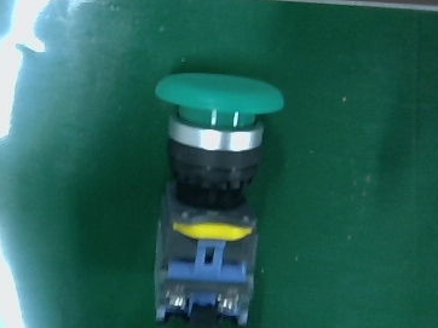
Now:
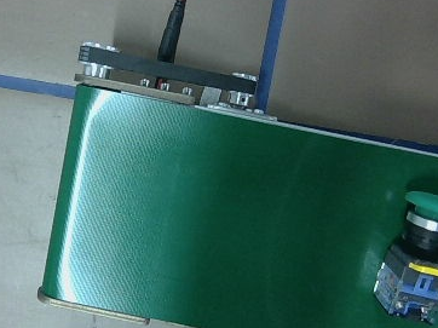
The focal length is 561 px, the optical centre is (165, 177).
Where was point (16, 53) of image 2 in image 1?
out of view
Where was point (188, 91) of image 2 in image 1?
out of view
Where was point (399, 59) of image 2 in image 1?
out of view
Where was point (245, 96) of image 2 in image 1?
out of view
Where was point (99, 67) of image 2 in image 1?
out of view
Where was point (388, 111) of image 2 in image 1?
out of view
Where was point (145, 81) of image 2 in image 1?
out of view
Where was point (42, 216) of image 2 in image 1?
out of view
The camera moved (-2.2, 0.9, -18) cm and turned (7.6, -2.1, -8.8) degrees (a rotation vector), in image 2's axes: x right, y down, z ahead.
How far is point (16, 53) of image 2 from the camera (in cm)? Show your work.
In image 1: out of view, so can't triangulate
Depth ≈ 43.5 cm
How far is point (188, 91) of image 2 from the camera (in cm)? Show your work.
In image 1: out of view, so can't triangulate
Depth ≈ 37.3 cm
